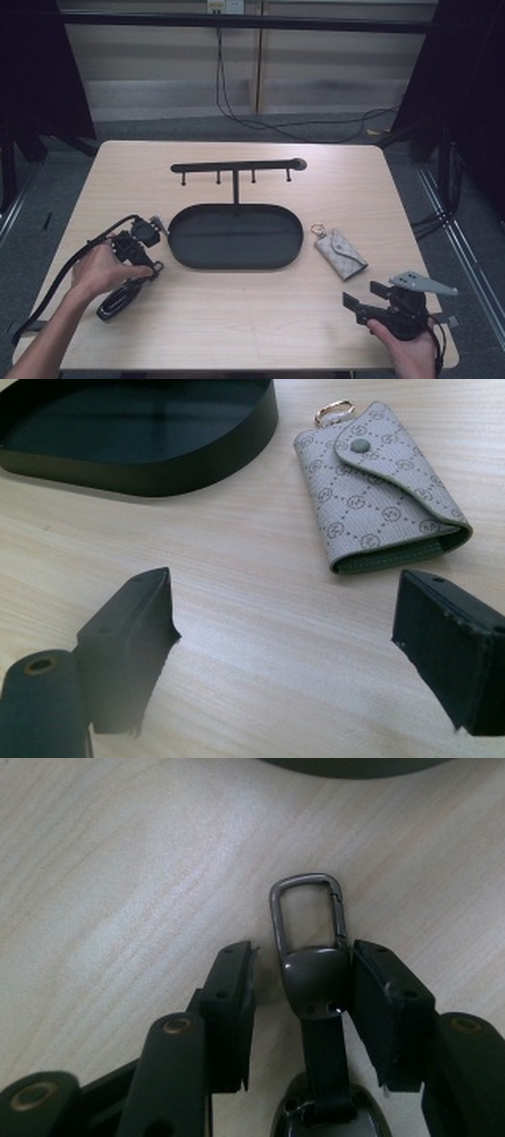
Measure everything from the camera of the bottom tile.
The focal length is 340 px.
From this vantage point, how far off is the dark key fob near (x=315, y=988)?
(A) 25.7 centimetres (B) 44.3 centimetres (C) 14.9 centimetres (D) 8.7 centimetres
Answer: (D)
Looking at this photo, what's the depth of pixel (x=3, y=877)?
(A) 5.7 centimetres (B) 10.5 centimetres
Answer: (B)
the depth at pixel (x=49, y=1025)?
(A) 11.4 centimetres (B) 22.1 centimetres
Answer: (A)
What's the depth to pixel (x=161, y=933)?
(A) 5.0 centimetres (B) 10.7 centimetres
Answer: (B)
